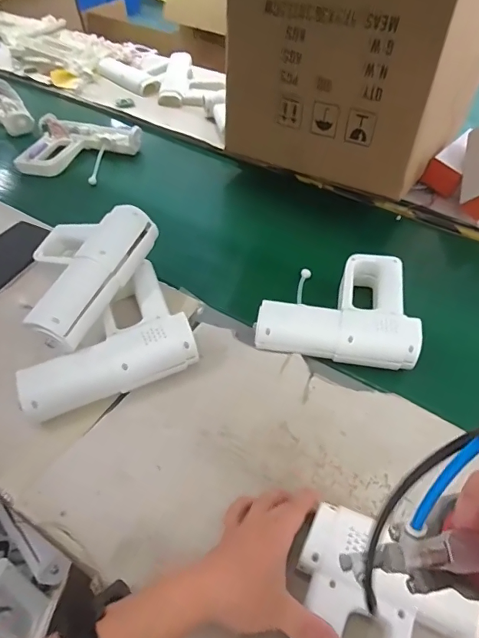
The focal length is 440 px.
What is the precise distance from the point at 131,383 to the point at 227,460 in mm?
146

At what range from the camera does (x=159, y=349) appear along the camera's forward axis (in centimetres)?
52.5

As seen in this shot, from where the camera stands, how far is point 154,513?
18.01 inches

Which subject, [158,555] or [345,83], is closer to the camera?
[158,555]

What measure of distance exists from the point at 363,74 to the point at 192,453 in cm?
60.4

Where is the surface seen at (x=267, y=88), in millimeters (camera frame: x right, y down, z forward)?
(49, -402, 771)

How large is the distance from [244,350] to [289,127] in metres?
0.439

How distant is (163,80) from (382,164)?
2.247ft

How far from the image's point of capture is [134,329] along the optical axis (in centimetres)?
55.5

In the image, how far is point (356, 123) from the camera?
719 mm

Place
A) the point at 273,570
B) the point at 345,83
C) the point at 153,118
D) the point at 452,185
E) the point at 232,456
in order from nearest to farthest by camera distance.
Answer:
1. the point at 273,570
2. the point at 232,456
3. the point at 345,83
4. the point at 452,185
5. the point at 153,118

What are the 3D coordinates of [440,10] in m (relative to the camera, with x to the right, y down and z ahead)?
(0.268, -0.411, 0.589)

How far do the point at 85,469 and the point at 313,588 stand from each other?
26.6 cm

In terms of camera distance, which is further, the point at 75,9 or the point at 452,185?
the point at 75,9

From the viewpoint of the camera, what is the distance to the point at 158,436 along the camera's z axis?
1.678 feet

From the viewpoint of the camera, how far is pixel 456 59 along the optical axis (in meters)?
0.672

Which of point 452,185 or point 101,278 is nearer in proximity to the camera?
point 101,278

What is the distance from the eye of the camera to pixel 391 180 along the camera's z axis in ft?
2.425

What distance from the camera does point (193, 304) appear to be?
64.1cm

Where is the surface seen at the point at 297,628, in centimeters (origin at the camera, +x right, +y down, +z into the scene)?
(4.5, 24.4, 34.9)

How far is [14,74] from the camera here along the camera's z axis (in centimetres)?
121.1

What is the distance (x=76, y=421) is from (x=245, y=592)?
0.918 feet

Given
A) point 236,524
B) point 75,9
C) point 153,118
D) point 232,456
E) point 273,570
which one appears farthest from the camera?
point 75,9
